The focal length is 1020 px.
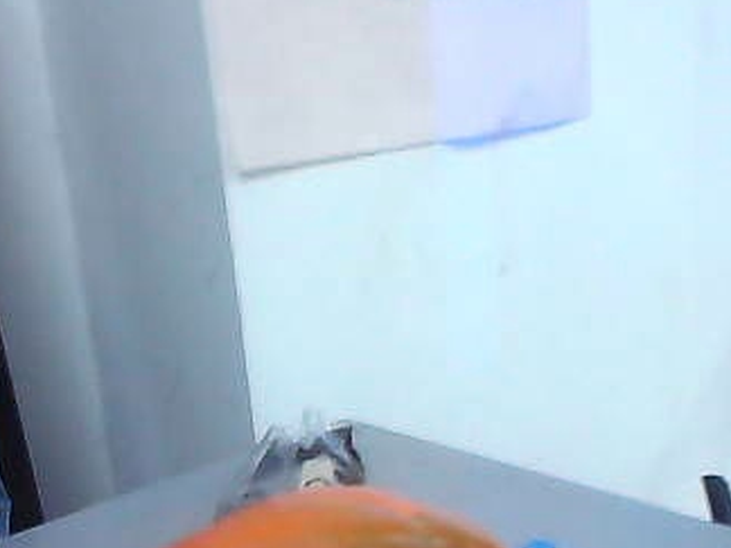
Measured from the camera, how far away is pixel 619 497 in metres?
0.371

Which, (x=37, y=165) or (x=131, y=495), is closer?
(x=131, y=495)

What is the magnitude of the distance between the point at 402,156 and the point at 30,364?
0.913ft

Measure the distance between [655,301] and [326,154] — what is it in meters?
0.336

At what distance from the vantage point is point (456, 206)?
0.633 metres

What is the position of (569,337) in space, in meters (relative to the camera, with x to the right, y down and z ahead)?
(0.145, 0.045, 0.718)

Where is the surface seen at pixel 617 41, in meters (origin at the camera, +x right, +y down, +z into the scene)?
(0.175, -0.162, 0.715)

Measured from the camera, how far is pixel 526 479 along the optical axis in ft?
1.297

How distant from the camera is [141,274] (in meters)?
0.623

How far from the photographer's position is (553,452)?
0.720 meters

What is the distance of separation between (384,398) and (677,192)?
0.319 metres

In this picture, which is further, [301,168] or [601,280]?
[601,280]

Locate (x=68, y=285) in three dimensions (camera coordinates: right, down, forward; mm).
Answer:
(-193, 8, 686)

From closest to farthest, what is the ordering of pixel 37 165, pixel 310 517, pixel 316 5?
1. pixel 310 517
2. pixel 316 5
3. pixel 37 165

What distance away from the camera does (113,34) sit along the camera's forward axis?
0.591 metres

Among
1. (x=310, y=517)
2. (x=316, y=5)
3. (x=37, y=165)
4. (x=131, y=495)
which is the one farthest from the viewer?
(x=37, y=165)

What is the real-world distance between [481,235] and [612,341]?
167mm

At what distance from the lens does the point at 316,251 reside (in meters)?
0.568

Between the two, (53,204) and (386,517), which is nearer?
(386,517)

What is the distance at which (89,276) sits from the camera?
2.242 ft

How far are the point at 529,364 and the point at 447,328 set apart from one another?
0.085 metres

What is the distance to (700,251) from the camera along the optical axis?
2.661 feet

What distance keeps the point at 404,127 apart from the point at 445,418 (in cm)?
18.5
